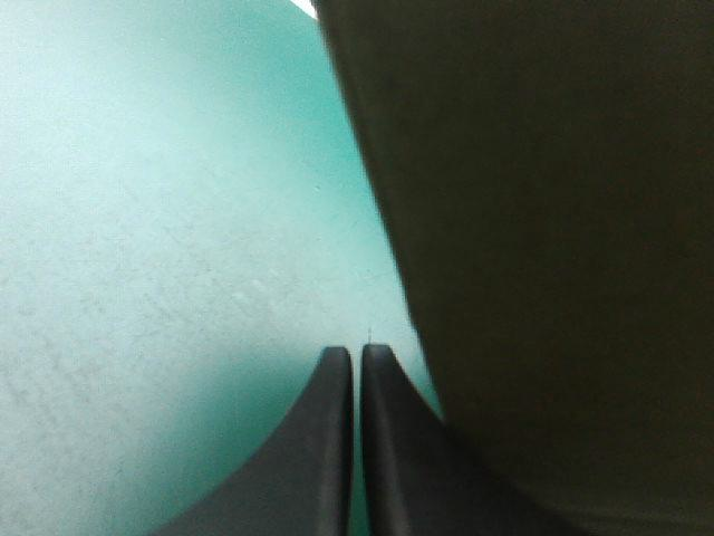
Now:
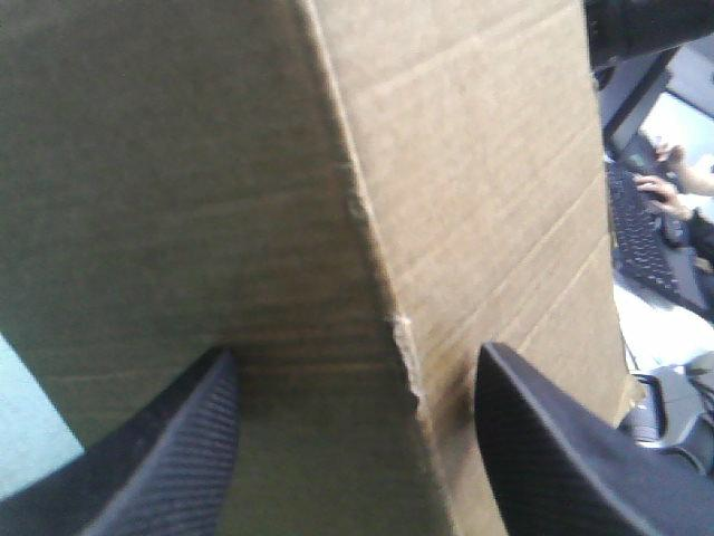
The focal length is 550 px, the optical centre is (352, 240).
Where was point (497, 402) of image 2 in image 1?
on the gripper
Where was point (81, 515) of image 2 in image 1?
on the gripper
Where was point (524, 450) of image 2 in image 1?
on the gripper
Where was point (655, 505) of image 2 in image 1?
on the gripper
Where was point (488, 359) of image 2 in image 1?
on the gripper
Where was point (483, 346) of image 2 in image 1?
on the gripper
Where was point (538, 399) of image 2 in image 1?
on the gripper
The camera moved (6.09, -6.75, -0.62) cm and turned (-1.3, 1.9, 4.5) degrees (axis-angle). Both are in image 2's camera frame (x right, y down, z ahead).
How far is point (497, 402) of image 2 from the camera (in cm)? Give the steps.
Match in image 1: it moves with the camera, so can't triangulate
Depth ~ 10.4 cm
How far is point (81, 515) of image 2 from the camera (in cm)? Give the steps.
Match in image 1: it moves with the camera, so can't triangulate
Depth ~ 6.2 cm
